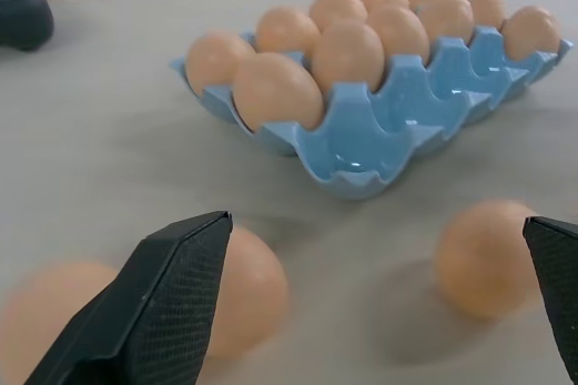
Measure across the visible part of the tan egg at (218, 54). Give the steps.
Real size: about 3.4 cm
Endpoints: (193, 89), (234, 34)
Apparent size = sqrt((234 - 193)^2 + (89 - 34)^2) = 69 px
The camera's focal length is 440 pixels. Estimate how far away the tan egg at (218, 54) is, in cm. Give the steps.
Depth = focal length * real size / apparent size = 440 * 3.4 / 69 = 21.7 cm
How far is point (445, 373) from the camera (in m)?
0.137
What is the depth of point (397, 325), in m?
0.150
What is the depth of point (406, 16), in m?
0.246
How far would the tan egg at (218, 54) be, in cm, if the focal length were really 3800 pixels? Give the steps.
Depth = focal length * real size / apparent size = 3800 * 3.4 / 69 = 187.2 cm
